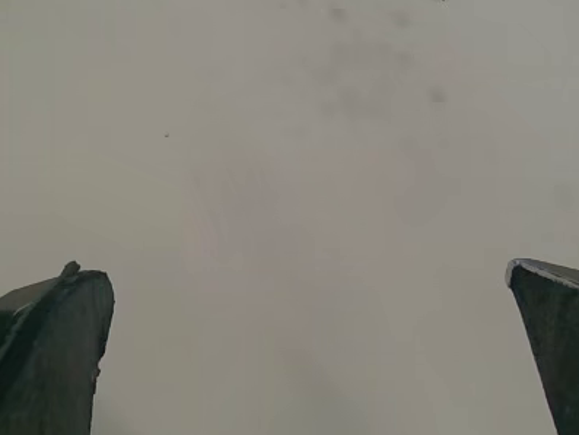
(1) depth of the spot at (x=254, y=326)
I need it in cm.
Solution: Looks like 16.4cm.
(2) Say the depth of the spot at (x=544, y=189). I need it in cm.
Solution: About 20.5cm from the camera.
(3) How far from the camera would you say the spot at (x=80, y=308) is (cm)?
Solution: 8.5cm or so.
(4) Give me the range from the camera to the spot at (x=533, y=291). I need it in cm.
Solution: Roughly 9.5cm from the viewpoint.
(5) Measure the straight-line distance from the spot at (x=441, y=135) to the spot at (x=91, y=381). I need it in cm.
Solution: roughly 15.8cm
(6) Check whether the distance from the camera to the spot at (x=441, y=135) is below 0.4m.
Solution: yep
